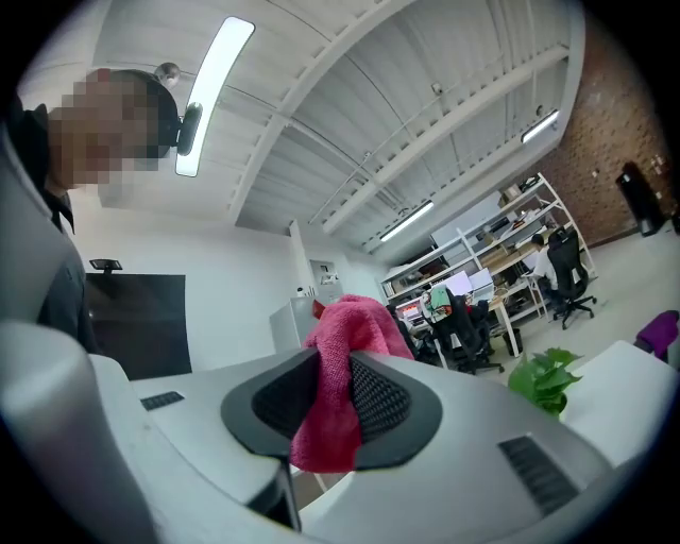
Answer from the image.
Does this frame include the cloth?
Yes.
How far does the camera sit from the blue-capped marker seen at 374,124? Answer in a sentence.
No blue-capped marker in view, so I can't say.
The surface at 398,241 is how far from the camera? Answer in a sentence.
Seen from the camera, the surface at 398,241 lies at a depth of 3.62 m.
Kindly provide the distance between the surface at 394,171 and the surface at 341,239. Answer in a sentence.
The distance from the surface at 394,171 to the surface at 341,239 is 1.71 m.
